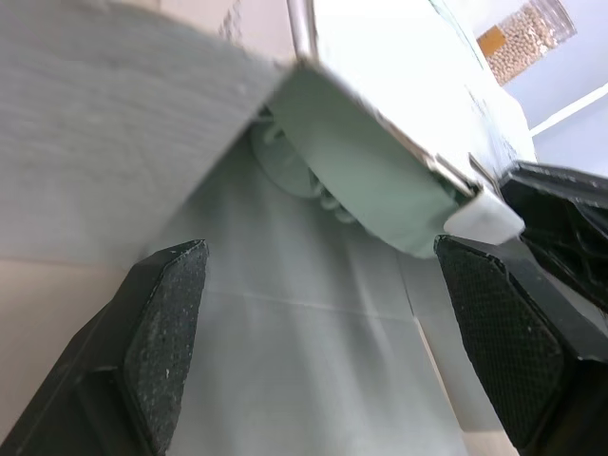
camera range to point [141, 243]: 0.097 meters
lens-to-point [270, 56] distance: 0.055 meters
3D dist point [45, 198] to point [20, 158]: 0.012 meters
camera range to point [45, 198]: 0.071 meters
range to point [52, 170]: 0.065 meters
nearer to lens (point [20, 158] / point [326, 428]): Point [20, 158]
est. distance point [141, 243] to point [326, 428]: 0.089 meters
